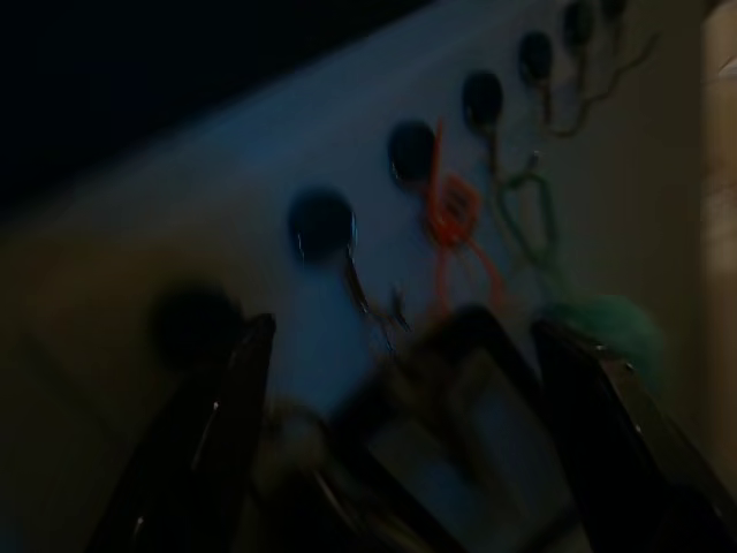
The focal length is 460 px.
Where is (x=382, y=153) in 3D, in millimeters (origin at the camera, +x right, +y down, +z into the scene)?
(4, -35, 135)

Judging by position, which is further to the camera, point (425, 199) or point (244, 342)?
point (425, 199)

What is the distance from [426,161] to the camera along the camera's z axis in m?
0.145

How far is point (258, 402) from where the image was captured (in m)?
0.094

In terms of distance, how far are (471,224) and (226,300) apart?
8.7cm

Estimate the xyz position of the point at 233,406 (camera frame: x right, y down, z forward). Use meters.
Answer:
(-0.024, 0.023, 0.081)

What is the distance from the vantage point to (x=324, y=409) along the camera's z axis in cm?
11.0

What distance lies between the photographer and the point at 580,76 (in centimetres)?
18.9

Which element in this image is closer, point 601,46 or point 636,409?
point 636,409

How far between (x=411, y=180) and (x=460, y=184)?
0.021m

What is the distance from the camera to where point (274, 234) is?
0.117 m

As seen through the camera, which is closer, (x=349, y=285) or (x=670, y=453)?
(x=670, y=453)

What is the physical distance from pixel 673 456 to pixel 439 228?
96 millimetres

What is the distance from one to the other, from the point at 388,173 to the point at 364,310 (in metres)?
0.041

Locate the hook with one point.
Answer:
(325, 225)

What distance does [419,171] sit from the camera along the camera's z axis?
0.471 ft

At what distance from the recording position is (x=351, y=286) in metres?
0.131

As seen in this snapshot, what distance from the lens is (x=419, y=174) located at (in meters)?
0.144
